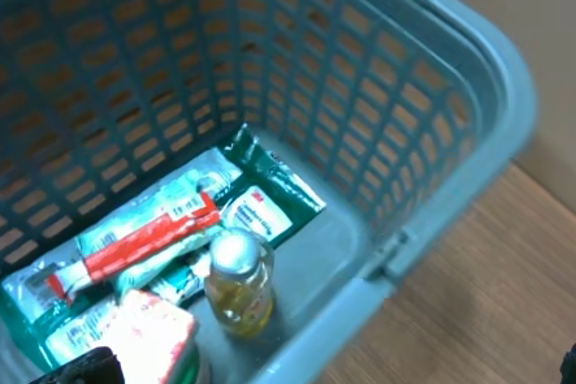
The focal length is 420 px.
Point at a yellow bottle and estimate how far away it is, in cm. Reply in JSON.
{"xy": [239, 280], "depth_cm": 27.4}
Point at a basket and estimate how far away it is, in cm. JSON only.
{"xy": [91, 82], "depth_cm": 32.4}
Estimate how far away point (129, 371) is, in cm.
27.6
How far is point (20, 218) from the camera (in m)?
0.356
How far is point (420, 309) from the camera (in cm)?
47.6
